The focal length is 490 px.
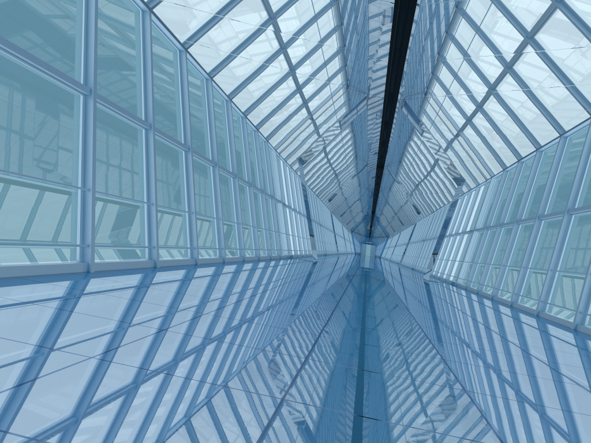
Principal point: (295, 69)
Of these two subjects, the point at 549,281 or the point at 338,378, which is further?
the point at 549,281

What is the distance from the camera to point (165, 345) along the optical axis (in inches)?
118

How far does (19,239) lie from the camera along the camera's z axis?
36149 mm

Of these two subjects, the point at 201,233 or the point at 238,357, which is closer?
the point at 238,357

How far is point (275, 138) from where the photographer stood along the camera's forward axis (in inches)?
754

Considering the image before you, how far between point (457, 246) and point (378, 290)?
11692 millimetres

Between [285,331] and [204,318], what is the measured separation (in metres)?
0.69

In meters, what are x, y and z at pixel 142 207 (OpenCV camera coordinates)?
(-9.42, 8.56, 30.14)

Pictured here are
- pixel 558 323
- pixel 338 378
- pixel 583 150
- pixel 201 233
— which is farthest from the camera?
pixel 201 233

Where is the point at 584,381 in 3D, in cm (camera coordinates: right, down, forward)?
(233, 252, 394)

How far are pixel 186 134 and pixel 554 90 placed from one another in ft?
24.6

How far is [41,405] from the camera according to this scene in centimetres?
183

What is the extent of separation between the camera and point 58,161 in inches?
1471

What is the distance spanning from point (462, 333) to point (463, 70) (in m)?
3.97

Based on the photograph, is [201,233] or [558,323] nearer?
[558,323]

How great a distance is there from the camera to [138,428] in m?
1.76

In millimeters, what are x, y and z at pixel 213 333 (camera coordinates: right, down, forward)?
(-599, 1923, 3560)

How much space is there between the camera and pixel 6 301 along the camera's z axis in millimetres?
3511

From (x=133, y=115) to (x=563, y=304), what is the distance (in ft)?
80.7

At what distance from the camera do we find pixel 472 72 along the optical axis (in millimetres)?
8217

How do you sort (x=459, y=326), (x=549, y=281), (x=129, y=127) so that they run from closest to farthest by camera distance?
1. (x=459, y=326)
2. (x=549, y=281)
3. (x=129, y=127)

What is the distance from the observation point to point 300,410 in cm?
222

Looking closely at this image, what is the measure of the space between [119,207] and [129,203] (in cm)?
107
